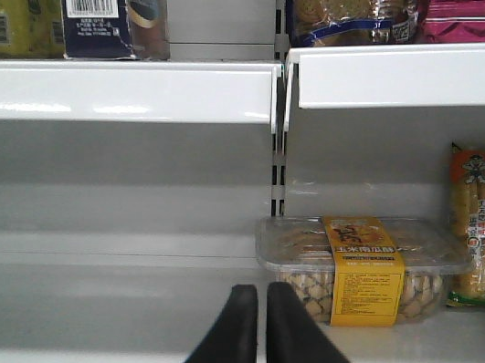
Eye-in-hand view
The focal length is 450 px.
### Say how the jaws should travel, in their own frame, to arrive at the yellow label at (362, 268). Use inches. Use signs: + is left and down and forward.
[-4.4, 6.6, 12.8]

